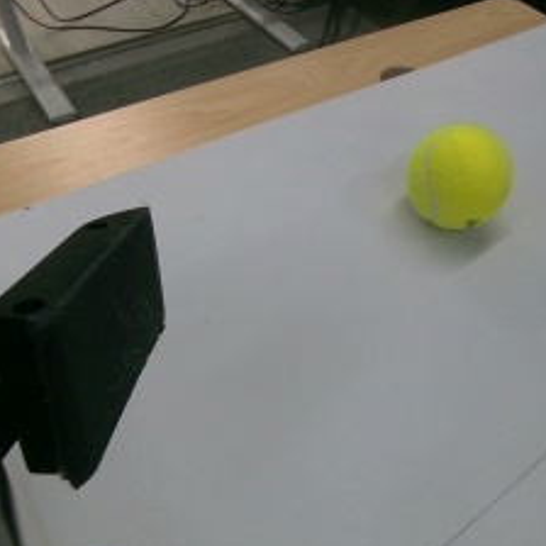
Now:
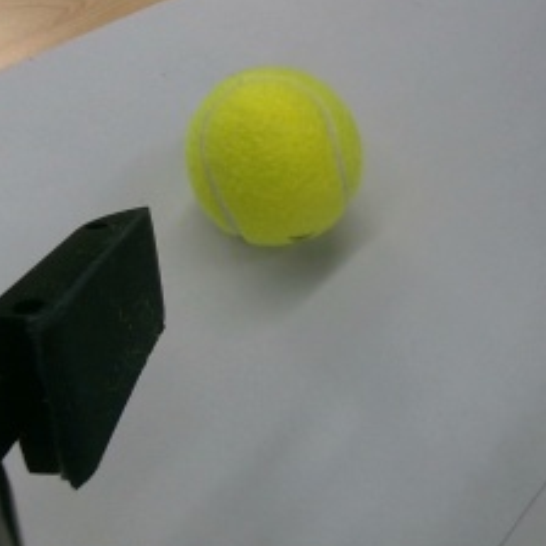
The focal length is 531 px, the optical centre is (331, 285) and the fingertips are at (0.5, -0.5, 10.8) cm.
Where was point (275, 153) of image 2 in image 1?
[471, 167]
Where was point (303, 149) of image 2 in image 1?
[487, 166]
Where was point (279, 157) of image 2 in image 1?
[473, 169]
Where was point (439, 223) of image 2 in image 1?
out of view
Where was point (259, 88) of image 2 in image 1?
[463, 132]
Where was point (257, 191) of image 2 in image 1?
[458, 187]
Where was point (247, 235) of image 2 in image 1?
[439, 218]
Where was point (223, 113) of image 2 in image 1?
[442, 143]
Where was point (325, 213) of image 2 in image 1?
[491, 207]
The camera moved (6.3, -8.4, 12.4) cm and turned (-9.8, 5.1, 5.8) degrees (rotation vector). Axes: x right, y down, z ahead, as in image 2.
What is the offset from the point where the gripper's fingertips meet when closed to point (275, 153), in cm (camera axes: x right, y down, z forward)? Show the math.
Same point in image 1: (471, 167)
Lens distortion: small
With the camera's turn undone = (471, 167) rotated by (9.8, -5.1, -5.8) degrees = (410, 58)
Disparity in x = 410 − 275 = 135 px
Pixels from centre = 410 − 331 = 79 px
Depth = (focal length × move right − pixels from centre × move ahead) / disparity = (531 × 6.3 − 79 × 12.4) / 135 = (3345.3 − 979.6) / 135 = 2365.7 / 135 = 17.5 cm
Right of the camera = (x − centre x) × depth / focal length = (275 − 331) × 17.5 / 531 = -1.8 cm
Down from the camera = (y − centre y) × depth / focal length = (153 − 285) × 17.5 / 531 = -4.4 cm
From the fingertips = (right, down, depth) − fingertips = (-1.8, -4.4, 17.5) − (0.5, -0.5, 10.8) = (-2.3, -3.9, 6.7) cm
Between the fingers? no
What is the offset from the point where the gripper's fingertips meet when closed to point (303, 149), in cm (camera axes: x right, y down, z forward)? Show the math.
Same point in image 1: (487, 166)
Lens distortion: small
With the camera's turn undone = (487, 166) rotated by (9.8, -5.1, -5.8) degrees = (426, 56)
Disparity in x = 426 − 303 = 123 px
Pixels from centre = 426 − 331 = 95 px
Depth = (focal length × move right − pixels from centre × move ahead) / disparity = (531 × 6.3 − 95 × 12.4) / 123 = (3345.3 − 1178) / 123 = 2167.3 / 123 = 17.6 cm
Right of the camera = (x − centre x) × depth / focal length = (303 − 331) × 17.6 / 531 = -0.9 cm
Down from the camera = (y − centre y) × depth / focal length = (149 − 285) × 17.6 / 531 = -4.5 cm
From the fingertips = (right, down, depth) − fingertips = (-0.9, -4.5, 17.6) − (0.5, -0.5, 10.8) = (-1.4, -4.0, 6.8) cm
Between the fingers? no
